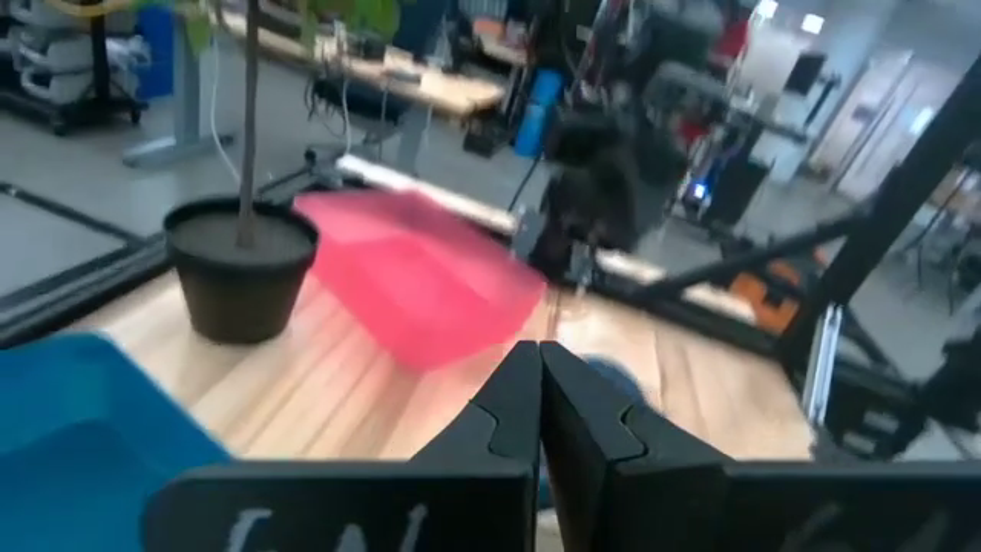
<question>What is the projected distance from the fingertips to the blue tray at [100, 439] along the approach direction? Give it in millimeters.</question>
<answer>Still 182 mm.</answer>
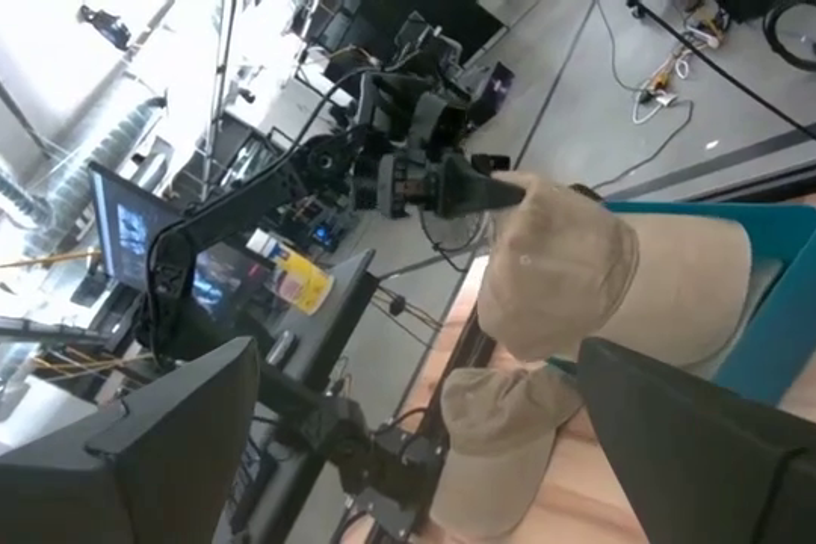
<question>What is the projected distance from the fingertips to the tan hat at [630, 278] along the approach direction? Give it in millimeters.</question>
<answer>Still 269 mm.</answer>
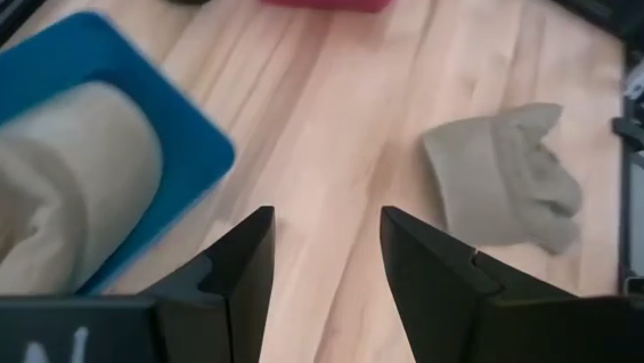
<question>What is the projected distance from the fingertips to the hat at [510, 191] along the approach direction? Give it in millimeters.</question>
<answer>Still 266 mm.</answer>
